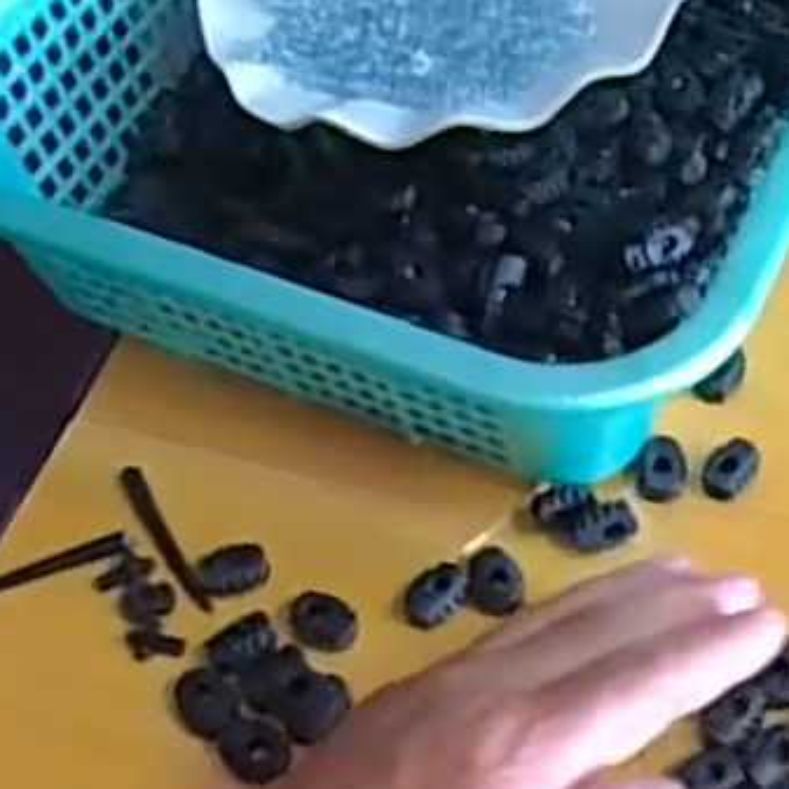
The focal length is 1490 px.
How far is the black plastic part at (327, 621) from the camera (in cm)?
47.6
